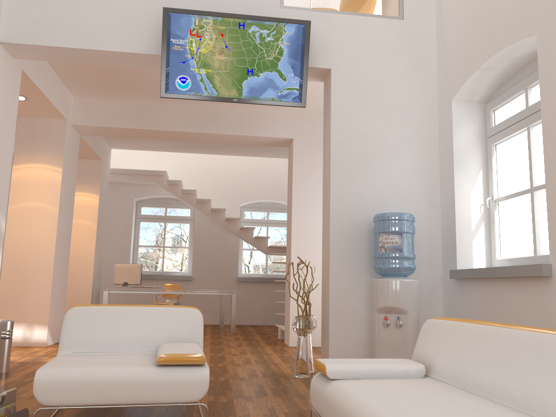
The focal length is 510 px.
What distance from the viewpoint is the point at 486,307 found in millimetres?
4083

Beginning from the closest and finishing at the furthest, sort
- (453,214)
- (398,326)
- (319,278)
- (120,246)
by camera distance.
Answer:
(398,326) → (453,214) → (319,278) → (120,246)

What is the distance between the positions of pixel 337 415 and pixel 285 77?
342 centimetres

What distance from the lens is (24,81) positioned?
221 inches

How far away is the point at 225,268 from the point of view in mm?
10974

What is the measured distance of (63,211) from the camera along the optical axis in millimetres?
6934

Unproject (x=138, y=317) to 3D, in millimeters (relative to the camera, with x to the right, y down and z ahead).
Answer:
(-934, 732, 3406)

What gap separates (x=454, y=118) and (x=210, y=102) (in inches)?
143

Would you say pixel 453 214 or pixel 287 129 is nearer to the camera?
pixel 453 214

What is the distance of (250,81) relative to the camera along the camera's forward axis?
4.83 metres

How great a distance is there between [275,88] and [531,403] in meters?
3.69

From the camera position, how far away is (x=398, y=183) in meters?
4.99

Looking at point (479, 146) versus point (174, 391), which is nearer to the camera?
point (174, 391)

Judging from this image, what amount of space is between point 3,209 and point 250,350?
332 cm

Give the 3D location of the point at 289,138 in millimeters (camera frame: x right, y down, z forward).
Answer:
(178, -1038, 7485)

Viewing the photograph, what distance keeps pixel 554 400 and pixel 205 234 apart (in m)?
9.64

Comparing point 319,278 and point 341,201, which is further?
point 319,278

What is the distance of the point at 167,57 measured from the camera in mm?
4724

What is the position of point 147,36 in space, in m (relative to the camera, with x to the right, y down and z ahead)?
(-1.26, -1.66, 4.89)

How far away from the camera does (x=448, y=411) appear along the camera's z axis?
1857 millimetres

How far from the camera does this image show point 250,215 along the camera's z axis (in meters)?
13.3

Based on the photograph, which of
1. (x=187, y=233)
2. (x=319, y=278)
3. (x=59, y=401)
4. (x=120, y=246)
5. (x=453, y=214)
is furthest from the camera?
(x=187, y=233)

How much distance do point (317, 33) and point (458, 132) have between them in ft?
5.61
